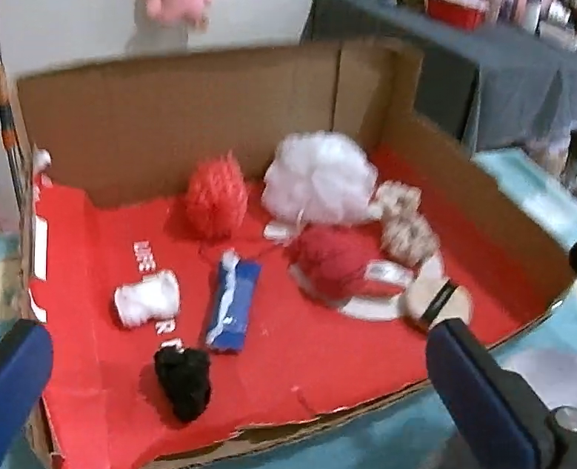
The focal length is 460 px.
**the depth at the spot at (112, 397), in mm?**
241

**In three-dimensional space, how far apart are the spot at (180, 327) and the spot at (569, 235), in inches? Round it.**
16

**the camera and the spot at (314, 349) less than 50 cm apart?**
yes

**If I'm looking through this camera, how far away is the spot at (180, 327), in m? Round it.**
0.30

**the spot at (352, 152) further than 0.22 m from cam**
yes

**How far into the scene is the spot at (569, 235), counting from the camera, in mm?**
429

